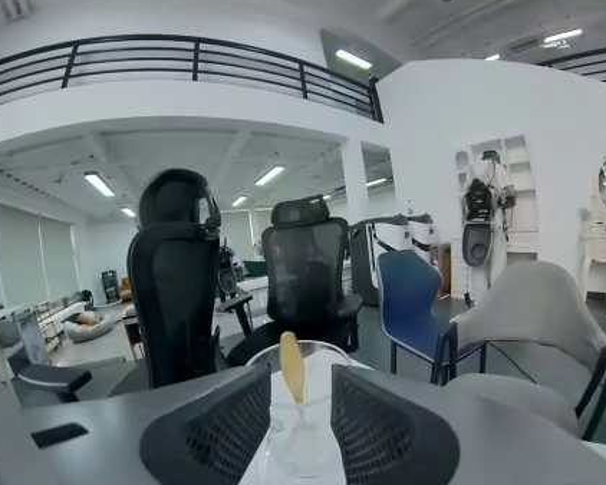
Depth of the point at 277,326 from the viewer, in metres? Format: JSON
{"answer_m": 1.13}
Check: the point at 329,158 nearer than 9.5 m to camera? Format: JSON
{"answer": true}
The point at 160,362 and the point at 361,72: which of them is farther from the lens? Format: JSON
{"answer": "point at 361,72"}
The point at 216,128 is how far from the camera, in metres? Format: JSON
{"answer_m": 2.29}
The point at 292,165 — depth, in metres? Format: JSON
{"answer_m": 4.53}
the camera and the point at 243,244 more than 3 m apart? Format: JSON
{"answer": true}
